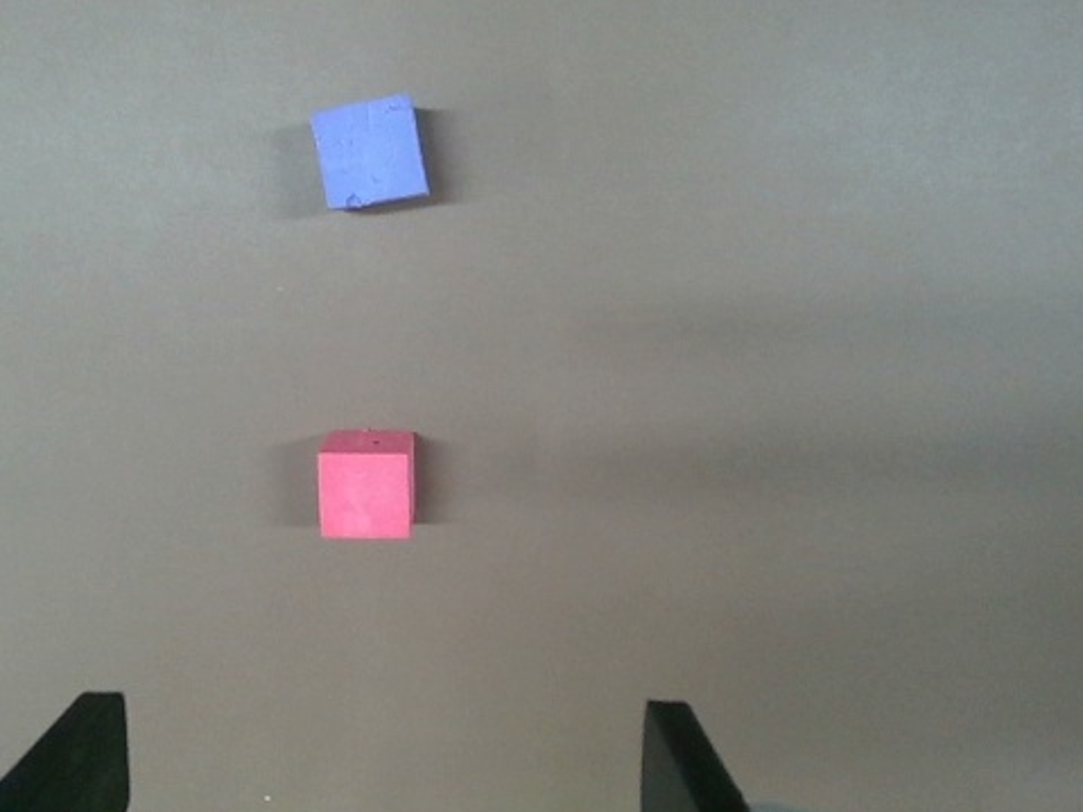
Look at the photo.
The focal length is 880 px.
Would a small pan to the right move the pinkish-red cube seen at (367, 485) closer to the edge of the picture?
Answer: Yes.
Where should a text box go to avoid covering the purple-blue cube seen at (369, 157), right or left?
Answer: Right.
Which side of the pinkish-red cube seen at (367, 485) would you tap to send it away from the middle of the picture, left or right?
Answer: Right.
